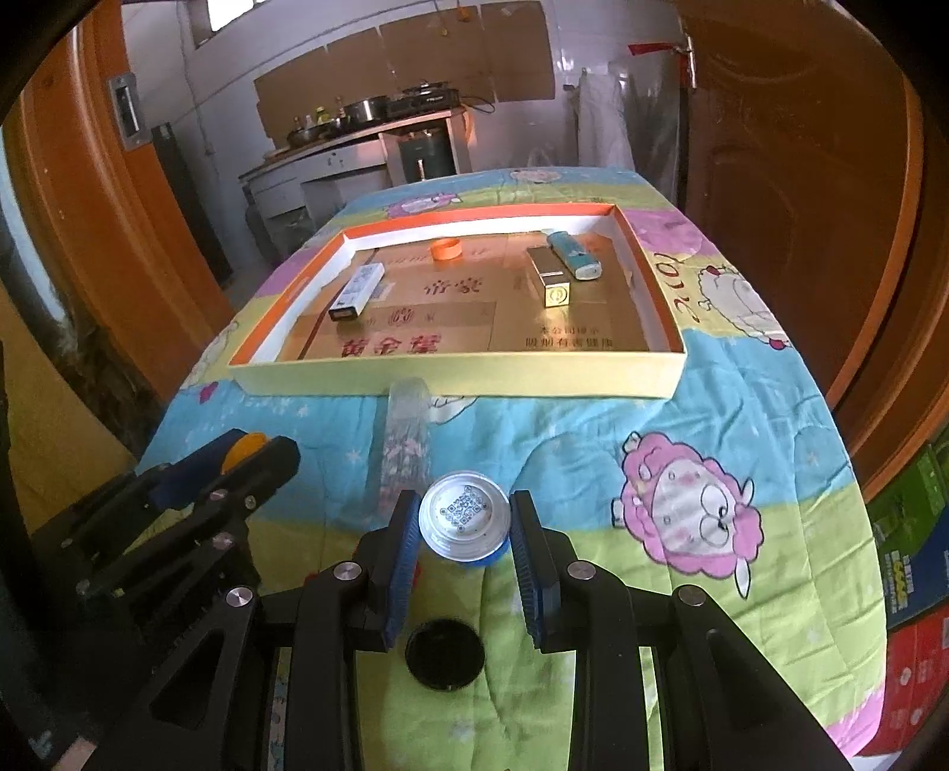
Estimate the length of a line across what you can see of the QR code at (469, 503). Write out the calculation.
Actual span ≈ 1.4 cm
Edges: (450, 522), (480, 493)
Apparent span = √((480 - 450)² + (522 - 493)²) = 42 px
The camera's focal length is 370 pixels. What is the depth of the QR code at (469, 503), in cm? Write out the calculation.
Distance = focal length · actual span / apparent span = 370 · 1.4 / 42 = 12.3 cm
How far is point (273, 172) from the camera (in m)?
1.426
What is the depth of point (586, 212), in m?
0.311
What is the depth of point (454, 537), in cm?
11.2
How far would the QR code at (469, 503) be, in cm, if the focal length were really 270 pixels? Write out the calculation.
Distance = focal length · actual span / apparent span = 270 · 1.4 / 42 = 9.0 cm
